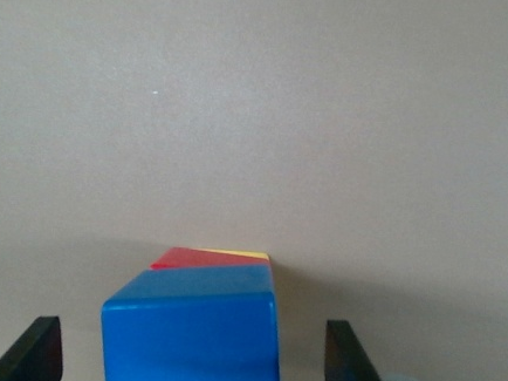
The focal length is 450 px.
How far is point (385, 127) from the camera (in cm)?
26.7
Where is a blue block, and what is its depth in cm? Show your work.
Position in the image: (191, 333)
Opposite edges: (104, 361), (277, 354)
Size in pixels = √((277 − 104)² + (361 − 354)²) = 173 px
Real size ≈ 5.0 cm
Distance from the camera = focal length × real size ÷ size in pixels = 450 × 5.0 ÷ 173 = 13.0 cm
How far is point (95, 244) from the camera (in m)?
0.272
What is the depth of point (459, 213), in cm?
26.3
